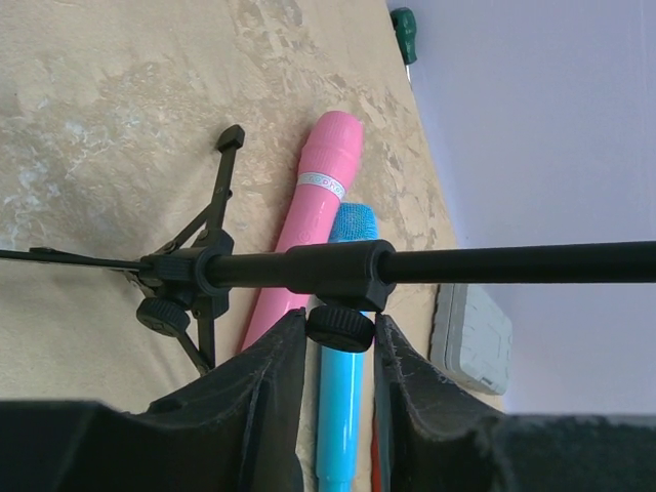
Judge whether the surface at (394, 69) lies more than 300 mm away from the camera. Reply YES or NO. YES
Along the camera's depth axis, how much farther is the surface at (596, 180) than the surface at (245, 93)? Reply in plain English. Roughly 193 mm.
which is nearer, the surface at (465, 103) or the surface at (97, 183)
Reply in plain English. The surface at (97, 183) is in front.
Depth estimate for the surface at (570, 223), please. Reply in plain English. Around 548 mm.
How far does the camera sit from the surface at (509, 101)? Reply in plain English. About 505 mm.
